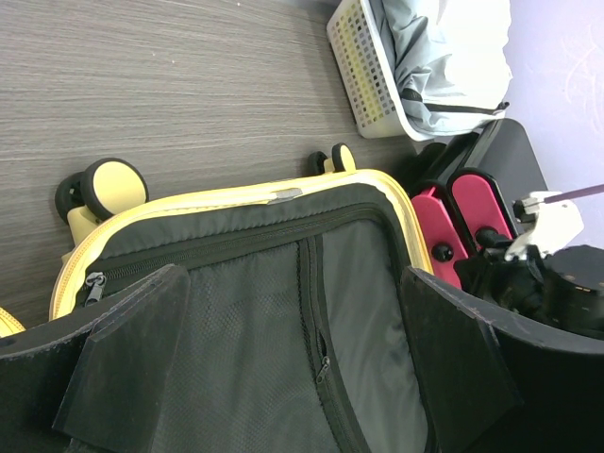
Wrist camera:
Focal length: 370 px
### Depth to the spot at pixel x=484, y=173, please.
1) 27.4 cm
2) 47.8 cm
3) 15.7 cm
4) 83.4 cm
2

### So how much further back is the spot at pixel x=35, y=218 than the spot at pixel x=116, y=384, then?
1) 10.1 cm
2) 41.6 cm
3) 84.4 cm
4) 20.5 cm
4

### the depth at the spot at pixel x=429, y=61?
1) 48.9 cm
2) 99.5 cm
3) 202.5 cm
1

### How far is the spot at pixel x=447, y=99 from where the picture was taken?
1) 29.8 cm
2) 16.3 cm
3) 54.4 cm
3

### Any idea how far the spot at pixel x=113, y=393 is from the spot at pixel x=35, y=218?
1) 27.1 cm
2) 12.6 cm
1

